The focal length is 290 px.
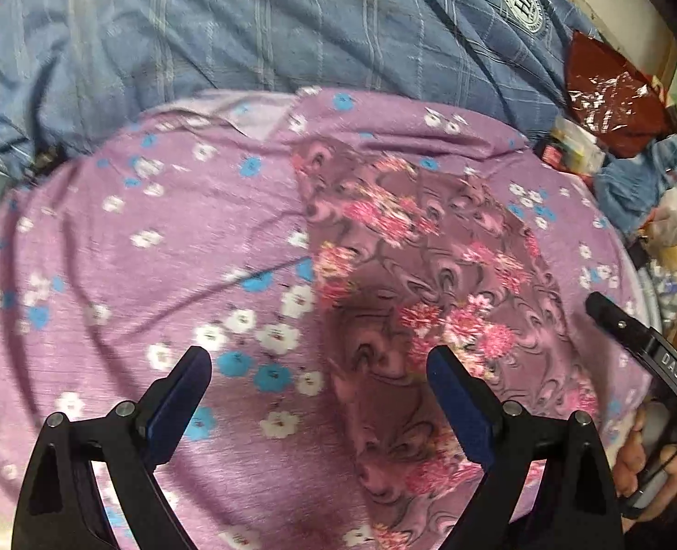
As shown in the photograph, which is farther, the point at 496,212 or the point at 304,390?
the point at 496,212

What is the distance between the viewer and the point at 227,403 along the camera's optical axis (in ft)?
0.501

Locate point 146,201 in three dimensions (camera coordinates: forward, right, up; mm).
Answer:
(223, -184, 71)

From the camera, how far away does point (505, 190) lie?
312mm

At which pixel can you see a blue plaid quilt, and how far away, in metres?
(249, 36), 0.253 metres

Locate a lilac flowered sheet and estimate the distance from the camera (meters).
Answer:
[101,253], 0.184 meters

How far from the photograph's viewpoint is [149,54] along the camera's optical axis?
0.724ft

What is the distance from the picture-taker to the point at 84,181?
0.231 meters

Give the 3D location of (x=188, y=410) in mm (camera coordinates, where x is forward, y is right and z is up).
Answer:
(82, -52, -48)

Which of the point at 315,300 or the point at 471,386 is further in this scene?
the point at 315,300

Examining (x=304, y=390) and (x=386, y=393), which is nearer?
(x=386, y=393)

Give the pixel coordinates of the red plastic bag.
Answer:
(610,105)

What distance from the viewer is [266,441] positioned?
0.480 feet

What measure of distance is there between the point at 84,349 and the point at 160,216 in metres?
0.134

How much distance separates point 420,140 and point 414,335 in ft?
0.822

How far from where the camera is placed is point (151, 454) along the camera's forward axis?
0.054m

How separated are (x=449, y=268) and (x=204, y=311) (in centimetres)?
16.7

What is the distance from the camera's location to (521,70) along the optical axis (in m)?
0.335

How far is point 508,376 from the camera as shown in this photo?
5.88 inches

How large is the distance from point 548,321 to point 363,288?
14.9 centimetres
